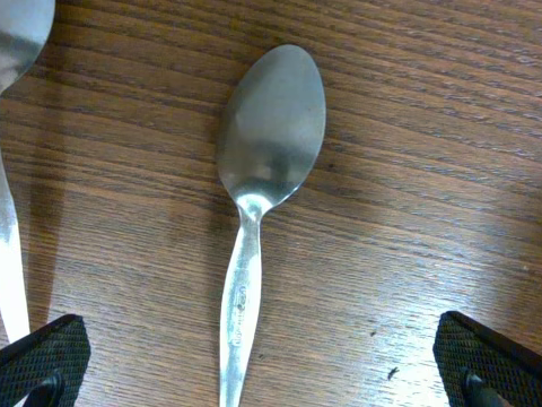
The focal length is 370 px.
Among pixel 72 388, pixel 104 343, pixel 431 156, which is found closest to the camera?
pixel 72 388

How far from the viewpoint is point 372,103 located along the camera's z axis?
0.105 metres

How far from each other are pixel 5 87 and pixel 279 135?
7.4 cm

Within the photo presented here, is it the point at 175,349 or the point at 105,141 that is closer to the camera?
the point at 105,141

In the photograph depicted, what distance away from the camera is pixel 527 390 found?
0.065 m

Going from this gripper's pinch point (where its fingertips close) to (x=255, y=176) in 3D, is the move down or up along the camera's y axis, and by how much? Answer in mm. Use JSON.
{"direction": "up", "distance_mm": 41}

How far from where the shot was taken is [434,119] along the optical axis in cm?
10.5

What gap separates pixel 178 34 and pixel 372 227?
8.0 cm

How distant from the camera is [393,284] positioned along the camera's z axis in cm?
12.1

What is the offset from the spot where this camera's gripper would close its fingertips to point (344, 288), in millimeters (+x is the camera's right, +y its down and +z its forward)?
(27, -6, 26)

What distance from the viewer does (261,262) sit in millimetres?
120

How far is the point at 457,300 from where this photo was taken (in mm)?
122

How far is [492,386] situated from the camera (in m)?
0.074

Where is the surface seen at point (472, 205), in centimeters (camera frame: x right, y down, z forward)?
(6.2, 0.1, 11.3)

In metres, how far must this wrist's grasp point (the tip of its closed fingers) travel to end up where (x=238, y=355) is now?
0.034

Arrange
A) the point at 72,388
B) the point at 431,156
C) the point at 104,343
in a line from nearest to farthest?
the point at 72,388, the point at 431,156, the point at 104,343

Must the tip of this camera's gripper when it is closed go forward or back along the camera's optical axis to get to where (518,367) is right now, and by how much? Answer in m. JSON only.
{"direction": "back", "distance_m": 0.029}

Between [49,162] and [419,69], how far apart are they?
0.112 metres

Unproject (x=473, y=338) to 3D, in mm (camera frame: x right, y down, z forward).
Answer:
(44, 29, 80)

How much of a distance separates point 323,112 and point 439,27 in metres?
0.038

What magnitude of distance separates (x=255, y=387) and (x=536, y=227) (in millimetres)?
109

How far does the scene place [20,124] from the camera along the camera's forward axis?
10.8 centimetres

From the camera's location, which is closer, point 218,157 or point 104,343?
point 218,157

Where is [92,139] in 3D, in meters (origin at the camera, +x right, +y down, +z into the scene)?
(-0.054, -0.019, 0.109)

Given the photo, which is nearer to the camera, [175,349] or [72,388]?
[72,388]

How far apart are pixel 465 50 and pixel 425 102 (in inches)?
0.66

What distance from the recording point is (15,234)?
105 millimetres
